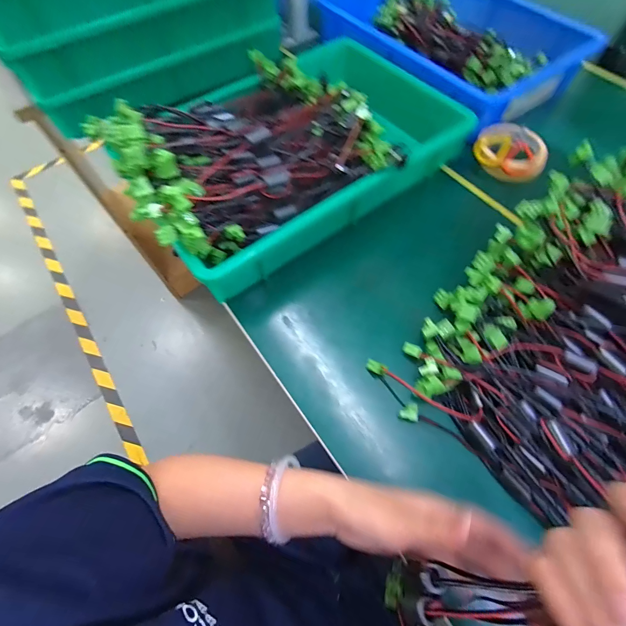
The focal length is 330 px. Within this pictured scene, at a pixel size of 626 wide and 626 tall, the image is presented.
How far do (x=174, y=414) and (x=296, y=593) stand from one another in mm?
898

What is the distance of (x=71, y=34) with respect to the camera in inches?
18.81

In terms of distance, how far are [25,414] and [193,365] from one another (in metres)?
0.613

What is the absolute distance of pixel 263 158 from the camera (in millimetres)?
395

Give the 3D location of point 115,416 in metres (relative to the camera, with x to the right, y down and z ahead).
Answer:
(-0.683, 0.356, 1.131)

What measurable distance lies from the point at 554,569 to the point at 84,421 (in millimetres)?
1358

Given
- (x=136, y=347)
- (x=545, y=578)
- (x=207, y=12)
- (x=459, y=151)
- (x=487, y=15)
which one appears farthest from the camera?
(x=136, y=347)

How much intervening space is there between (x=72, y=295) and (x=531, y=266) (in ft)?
5.342

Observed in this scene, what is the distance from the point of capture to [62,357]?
4.223 ft

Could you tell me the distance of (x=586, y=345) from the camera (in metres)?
0.339

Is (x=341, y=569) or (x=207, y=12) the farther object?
(x=207, y=12)

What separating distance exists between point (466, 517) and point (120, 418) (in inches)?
48.38

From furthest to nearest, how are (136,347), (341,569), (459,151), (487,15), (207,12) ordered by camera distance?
(136,347) > (487,15) > (207,12) > (459,151) > (341,569)

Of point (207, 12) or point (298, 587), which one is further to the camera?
point (207, 12)

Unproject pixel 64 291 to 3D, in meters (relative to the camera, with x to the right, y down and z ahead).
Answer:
(-1.059, -0.093, 1.396)

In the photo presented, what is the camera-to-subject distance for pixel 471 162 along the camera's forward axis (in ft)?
1.670

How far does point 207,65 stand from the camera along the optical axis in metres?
0.608

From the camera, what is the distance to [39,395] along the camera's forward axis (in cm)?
119.9

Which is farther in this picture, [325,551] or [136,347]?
[136,347]

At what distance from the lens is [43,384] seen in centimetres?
122.5

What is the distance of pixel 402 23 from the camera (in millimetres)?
656

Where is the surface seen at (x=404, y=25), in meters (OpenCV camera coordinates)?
(0.183, -0.574, 0.655)

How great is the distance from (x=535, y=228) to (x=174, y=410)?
1.138 m
